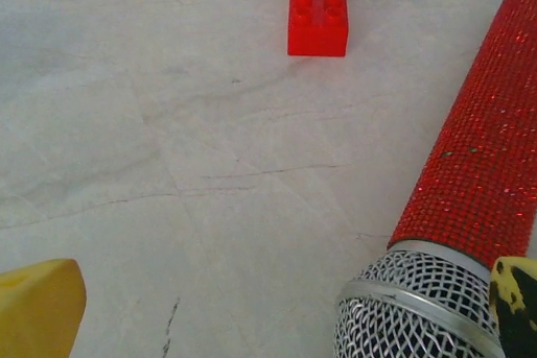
Input: Is the red brick at <318, 7> on the gripper's right or left side?
Output: Right.
Input: From the fingertips, how would one move along the gripper's axes to arrive at the red microphone at <494, 115>? (in mm)
Output: 80 mm to the right, then 7 mm up, then 74 mm forward.
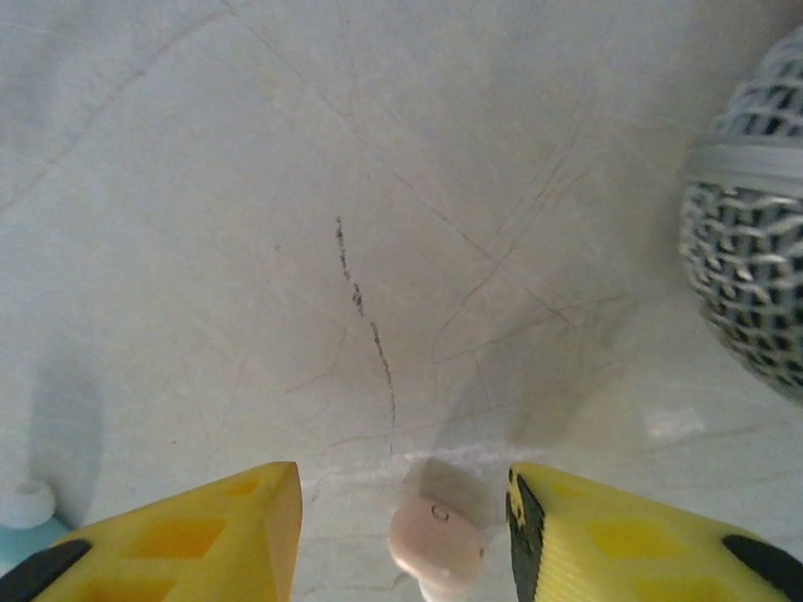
Input: From the fingertips, how would one move along the gripper's axes to arrive at the earbud at <436, 542>? (in mm)
Output: 7 mm to the right, then 19 mm down, then 3 mm forward.
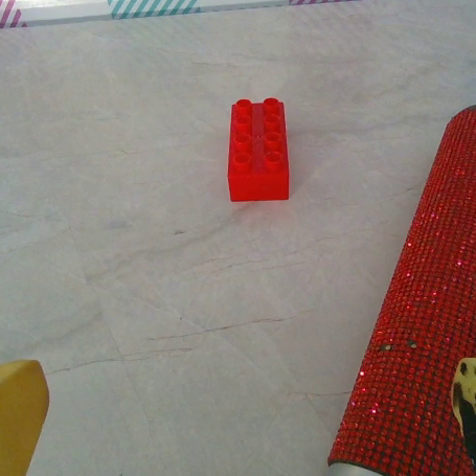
Input: From the fingertips, how would one move along the gripper's axes to arrive at the red brick at <258, 151>? (in mm)
Output: 6 mm to the right, then 11 mm up, then 148 mm forward.
